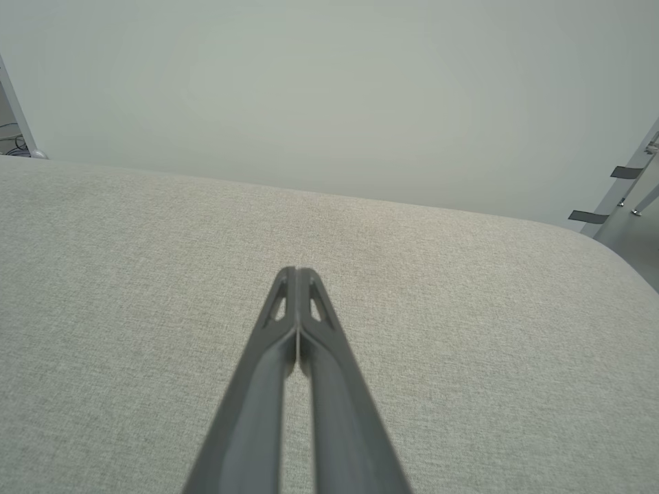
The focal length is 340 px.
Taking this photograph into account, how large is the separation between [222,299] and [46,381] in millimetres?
129

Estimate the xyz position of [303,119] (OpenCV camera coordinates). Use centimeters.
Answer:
(-4.7, -22.8, 59.6)

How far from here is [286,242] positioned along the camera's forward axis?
0.342 metres

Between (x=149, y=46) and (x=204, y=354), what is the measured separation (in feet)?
1.870

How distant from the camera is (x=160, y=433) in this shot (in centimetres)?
18.7

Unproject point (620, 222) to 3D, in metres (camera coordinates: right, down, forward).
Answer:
(1.090, -0.092, 1.373)

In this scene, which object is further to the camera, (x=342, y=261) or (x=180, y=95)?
(x=180, y=95)

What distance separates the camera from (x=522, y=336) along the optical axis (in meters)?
0.295

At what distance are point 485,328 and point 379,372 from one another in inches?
4.29

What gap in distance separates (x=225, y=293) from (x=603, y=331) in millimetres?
333

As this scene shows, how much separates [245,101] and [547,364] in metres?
0.564

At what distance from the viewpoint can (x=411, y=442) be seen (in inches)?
8.30

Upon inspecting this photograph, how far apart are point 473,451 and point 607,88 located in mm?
582

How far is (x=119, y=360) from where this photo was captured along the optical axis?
214 mm

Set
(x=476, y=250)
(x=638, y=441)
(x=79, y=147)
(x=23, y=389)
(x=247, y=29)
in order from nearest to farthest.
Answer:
(x=23, y=389), (x=638, y=441), (x=476, y=250), (x=247, y=29), (x=79, y=147)

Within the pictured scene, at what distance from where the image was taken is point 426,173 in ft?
2.106

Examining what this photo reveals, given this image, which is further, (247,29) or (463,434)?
(247,29)

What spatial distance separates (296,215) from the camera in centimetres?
39.1

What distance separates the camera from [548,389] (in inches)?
10.24

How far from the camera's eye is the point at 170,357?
22.2 centimetres

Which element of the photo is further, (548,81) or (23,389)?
(548,81)

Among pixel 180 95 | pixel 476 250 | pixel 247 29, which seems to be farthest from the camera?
pixel 180 95

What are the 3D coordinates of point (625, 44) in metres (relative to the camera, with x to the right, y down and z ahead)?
(0.413, -0.283, 0.498)
